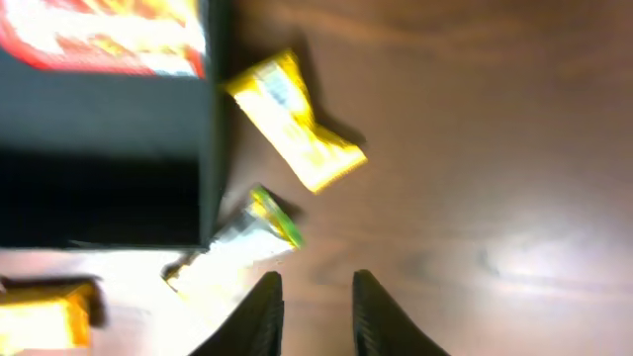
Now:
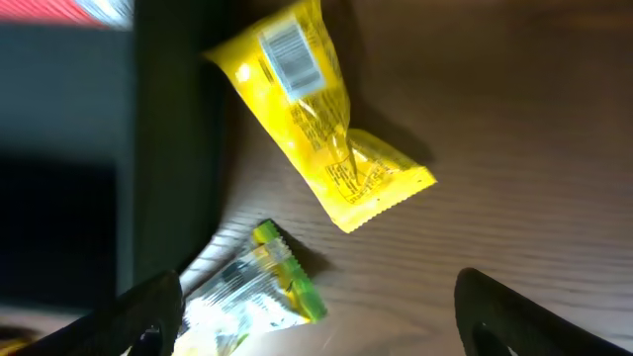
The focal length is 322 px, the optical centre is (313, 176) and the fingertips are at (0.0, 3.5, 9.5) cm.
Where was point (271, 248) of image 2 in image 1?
[263, 202]
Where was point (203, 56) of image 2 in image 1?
[223, 89]
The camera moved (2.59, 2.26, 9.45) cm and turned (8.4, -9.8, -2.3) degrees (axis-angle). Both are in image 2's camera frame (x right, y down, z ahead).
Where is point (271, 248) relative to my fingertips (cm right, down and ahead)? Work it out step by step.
Same point in image 1: (263, 202)
Lens distortion: small
Without the rotation = (263, 202) rotated by (-8.4, 9.8, 2.3) degrees = (316, 249)
Parallax in x = 316 - 271 = 45 px
Pixels from centre = 316 - 313 = 3 px
Depth = (focal length × move right - pixels from centre × move ahead) / parallax = (322 × 2.59 - 3 × 9.45) / 45 = (833.98 - 28.35) / 45 = 805.63 / 45 = 17.9 cm
Right of the camera = (x - centre x) × depth / focal length = (271 - 313) × 17.9 / 322 = -2.3 cm
Down from the camera = (y - centre y) × depth / focal length = (248 - 176) × 17.9 / 322 = 4.0 cm
From the fingertips = (right, down, depth) - fingertips = (-2.3, 4.0, 17.9) - (0.0, 3.5, 9.5) = (-2.3, 0.5, 8.4) cm
Between the fingers? no
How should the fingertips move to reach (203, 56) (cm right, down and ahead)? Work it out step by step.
Same point in image 1: (223, 89)
Lens distortion: small
Without the rotation = (223, 89) rotated by (-8.4, 9.8, 2.3) degrees = (284, 138)
Parallax in y = 138 - 56 = 82 px
Pixels from centre = 138 - 176 = -38 px
Depth = (focal length × move down - pixels from centre × move ahead) / parallax = (322 × 2.26 - (-38) × 9.45) / 82 = (727.72 - (-359.1)) / 82 = 1086.82 / 82 = 13.3 cm
Right of the camera = (x - centre x) × depth / focal length = (203 - 313) × 13.3 / 322 = -4.5 cm
Down from the camera = (y - centre y) × depth / focal length = (56 - 176) × 13.3 / 322 = -5.0 cm
From the fingertips = (right, down, depth) - fingertips = (-4.5, -5.0, 13.3) - (0.0, 3.5, 9.5) = (-4.5, -8.5, 3.8) cm
Between the fingers? no
